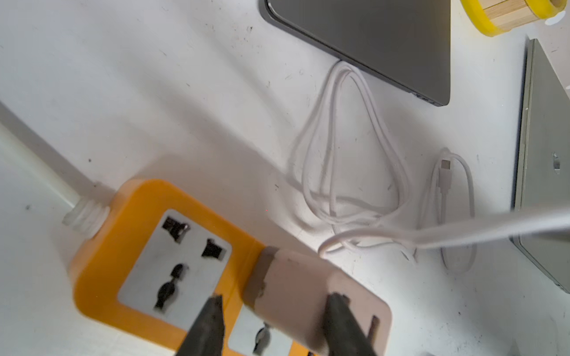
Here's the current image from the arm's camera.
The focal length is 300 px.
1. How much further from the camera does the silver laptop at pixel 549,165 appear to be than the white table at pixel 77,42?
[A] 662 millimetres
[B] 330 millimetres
B
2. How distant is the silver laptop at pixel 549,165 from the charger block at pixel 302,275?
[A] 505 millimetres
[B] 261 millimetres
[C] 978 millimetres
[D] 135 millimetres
A
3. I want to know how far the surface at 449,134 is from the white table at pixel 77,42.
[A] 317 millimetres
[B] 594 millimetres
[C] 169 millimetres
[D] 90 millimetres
A
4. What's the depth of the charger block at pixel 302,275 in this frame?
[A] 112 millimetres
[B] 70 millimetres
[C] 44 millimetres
A
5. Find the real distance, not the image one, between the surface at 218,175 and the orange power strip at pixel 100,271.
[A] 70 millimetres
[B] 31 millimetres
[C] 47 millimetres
A
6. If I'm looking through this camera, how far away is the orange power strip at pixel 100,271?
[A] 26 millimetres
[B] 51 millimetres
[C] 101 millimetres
C
